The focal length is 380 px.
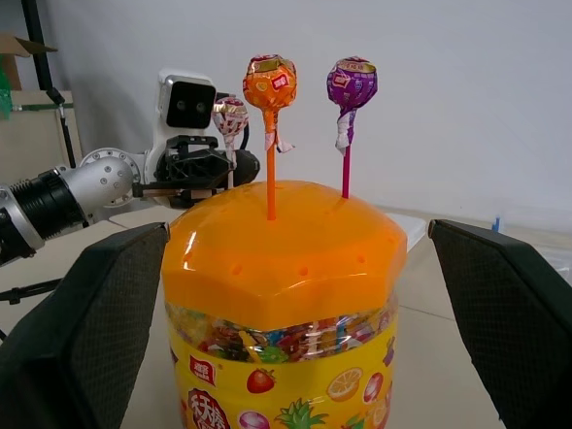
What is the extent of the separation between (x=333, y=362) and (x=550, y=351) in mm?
134

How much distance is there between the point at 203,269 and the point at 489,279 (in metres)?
0.135

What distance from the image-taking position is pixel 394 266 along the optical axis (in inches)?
7.20

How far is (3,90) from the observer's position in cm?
91.6

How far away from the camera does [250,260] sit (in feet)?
0.583

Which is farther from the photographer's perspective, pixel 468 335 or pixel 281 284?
pixel 281 284

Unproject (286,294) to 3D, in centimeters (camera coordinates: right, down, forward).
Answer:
(0.0, 3.4, 16.4)

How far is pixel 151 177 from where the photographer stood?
33.8 cm

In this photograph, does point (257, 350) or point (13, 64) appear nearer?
point (257, 350)

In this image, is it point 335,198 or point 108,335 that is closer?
point 108,335

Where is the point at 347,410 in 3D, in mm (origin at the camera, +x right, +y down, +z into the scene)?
(32, 102, 199)

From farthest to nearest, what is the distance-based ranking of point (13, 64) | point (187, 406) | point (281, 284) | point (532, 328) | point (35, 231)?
point (13, 64) → point (35, 231) → point (187, 406) → point (281, 284) → point (532, 328)

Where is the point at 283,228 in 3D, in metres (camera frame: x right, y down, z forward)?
(-0.001, 0.007, 0.189)

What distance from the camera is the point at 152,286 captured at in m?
0.091

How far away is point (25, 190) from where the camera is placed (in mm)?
316

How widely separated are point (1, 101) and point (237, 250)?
1039mm

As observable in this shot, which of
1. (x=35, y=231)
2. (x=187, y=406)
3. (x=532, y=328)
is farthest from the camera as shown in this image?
(x=35, y=231)

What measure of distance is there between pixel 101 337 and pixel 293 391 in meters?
0.145

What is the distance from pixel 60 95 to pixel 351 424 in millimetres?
1148

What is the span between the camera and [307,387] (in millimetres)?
187

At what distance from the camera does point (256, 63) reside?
0.588 feet

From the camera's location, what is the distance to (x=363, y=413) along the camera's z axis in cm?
20.6

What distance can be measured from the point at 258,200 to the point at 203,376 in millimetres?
99
